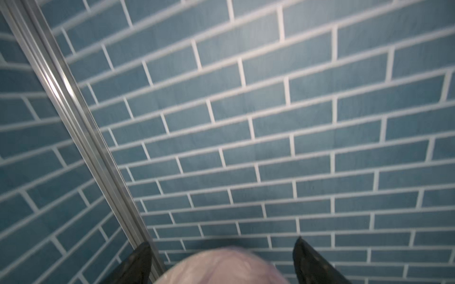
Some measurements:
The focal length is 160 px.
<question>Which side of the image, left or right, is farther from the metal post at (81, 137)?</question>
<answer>Right.</answer>
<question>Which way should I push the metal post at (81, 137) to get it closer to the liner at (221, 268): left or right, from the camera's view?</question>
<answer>Right.</answer>
